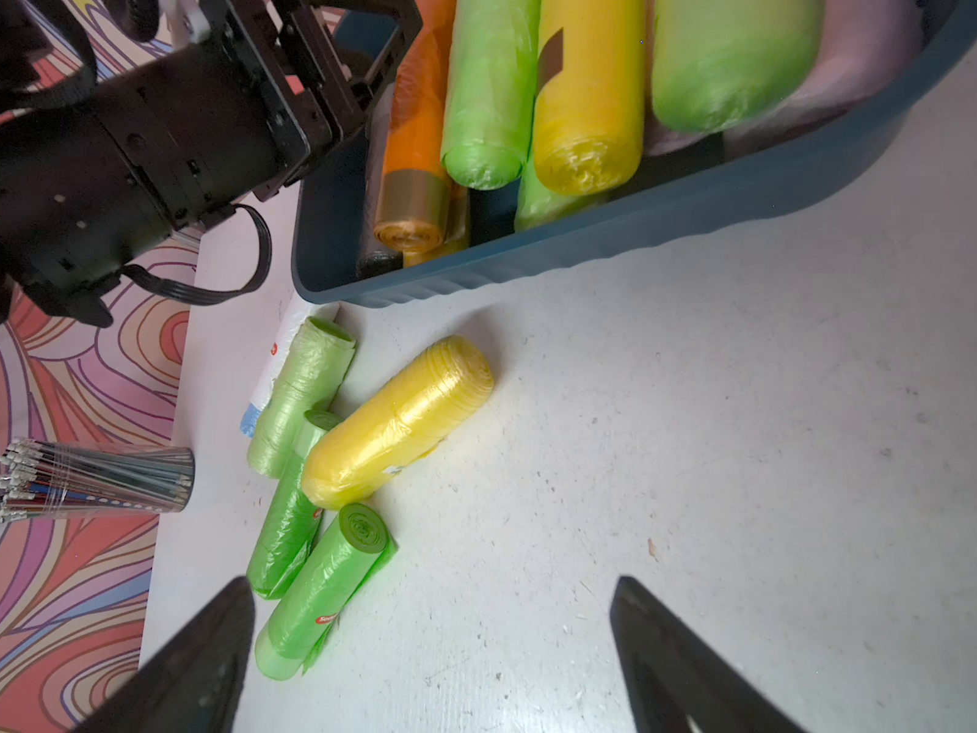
| gripper centering move for the orange roll located at (416, 184) | left 0.4 inches, up 2.7 inches |
| TCP correction for the pale green roll located at (734, 49) | right 3.9 inches, up 4.5 inches |
| TCP correction for the dark teal storage box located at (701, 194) | right 3.7 inches, up 2.9 inches |
| the orange roll located at (416, 184) distance along gripper axis | 8.1 inches |
| gap fingertips the yellow roll located at (433, 395) | 6.3 inches |
| the pale green roll located at (734, 49) along-axis offset from the gripper tips | 4.1 inches |
